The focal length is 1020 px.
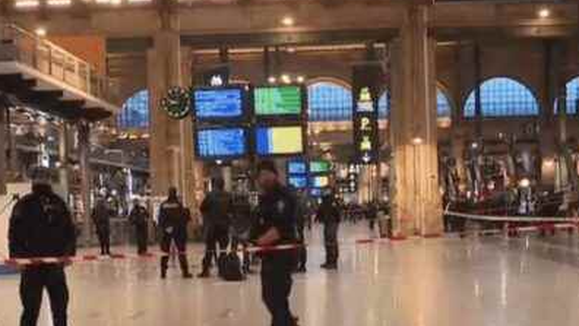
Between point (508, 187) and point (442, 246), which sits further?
point (508, 187)

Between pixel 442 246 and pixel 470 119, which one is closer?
pixel 442 246

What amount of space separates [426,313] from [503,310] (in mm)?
812

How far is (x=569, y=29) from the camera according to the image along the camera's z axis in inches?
1488

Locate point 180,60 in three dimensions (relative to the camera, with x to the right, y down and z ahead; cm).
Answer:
(-395, -371, 3682)

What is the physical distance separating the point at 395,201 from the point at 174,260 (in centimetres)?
1737

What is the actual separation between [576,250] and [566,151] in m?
20.8

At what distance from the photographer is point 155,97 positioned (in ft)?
119

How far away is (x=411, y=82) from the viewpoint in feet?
121

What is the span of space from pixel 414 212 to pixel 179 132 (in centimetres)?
893

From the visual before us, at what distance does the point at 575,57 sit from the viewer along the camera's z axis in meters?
59.2

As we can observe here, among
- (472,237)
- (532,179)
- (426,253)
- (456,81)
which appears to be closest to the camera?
(426,253)

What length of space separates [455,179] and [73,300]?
3075 cm

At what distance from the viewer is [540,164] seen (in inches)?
1790

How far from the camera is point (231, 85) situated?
21.6m

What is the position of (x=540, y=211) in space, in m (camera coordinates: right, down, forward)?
(7.87, 1.54, 32.78)

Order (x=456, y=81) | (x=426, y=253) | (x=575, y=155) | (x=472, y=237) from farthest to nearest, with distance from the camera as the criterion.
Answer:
(x=456, y=81) → (x=575, y=155) → (x=472, y=237) → (x=426, y=253)

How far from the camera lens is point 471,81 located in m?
59.6

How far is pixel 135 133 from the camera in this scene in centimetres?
5633

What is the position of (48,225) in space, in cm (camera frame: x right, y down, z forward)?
(-182, 47, 757)

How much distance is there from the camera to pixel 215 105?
69.3 feet

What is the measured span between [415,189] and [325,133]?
25399 mm

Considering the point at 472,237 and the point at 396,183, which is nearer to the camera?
the point at 472,237
